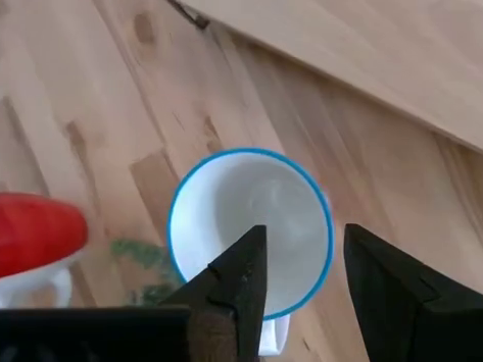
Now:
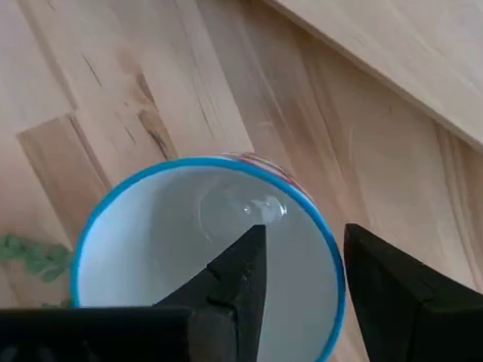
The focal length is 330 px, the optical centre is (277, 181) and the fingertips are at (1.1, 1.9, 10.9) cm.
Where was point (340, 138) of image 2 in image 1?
[357, 152]
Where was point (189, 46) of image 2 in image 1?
[239, 94]
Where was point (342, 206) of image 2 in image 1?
[365, 208]
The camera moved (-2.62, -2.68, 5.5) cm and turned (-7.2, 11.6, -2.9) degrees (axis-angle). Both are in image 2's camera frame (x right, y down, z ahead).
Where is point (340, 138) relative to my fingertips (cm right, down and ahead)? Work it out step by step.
In image 1: (357, 152)
Lens distortion: small
Corrected for the turn = (357, 152) rotated by (7.2, -11.6, 2.9) degrees = (292, 113)
Parallax in x = 292 − 340 = -48 px
Pixels from centre = 292 − 277 = 15 px
Depth = (focal length × move right − pixels from centre × move ahead) ÷ parallax = (330 × (-2.62) − 15 × 5.5) ÷ (-48) = (-864.6 − 82.5) ÷ (-48) = -947.1 ÷ (-48) = 19.7 cm
Right of the camera = (x − centre x) × depth ÷ focal length = (340 − 277) × 19.7 ÷ 330 = 3.8 cm
Down from the camera = (y − centre y) × depth ÷ focal length = (138 − 181) × 19.7 ÷ 330 = -2.6 cm
From the fingertips = (right, down, depth) − fingertips = (3.8, -2.6, 19.7) − (1.1, 1.9, 10.9) = (2.7, -4.5, 8.8) cm
If I closed now, would that point be between the fingertips? no
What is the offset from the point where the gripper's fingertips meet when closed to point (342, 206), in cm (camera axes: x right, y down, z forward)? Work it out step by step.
In image 1: (365, 208)
Lens distortion: small
Corrected for the turn = (365, 208) rotated by (7.2, -11.6, 2.9) degrees = (296, 169)
Parallax in x = 296 − 342 = -46 px
Pixels from centre = 296 − 277 = 19 px
Depth = (focal length × move right − pixels from centre × move ahead) ÷ parallax = (330 × (-2.62) − 19 × 5.5) ÷ (-46) = (-864.6 − 104.5) ÷ (-46) = -969.1 ÷ (-46) = 21.1 cm
Right of the camera = (x − centre x) × depth ÷ focal length = (342 − 277) × 21.1 ÷ 330 = 4.2 cm
Down from the camera = (y − centre y) × depth ÷ focal length = (206 − 181) × 21.1 ÷ 330 = 1.6 cm
From the fingertips = (right, down, depth) − fingertips = (4.2, 1.6, 21.1) − (1.1, 1.9, 10.9) = (3.1, -0.3, 10.2) cm
If I closed now, would that point be between the fingertips? no
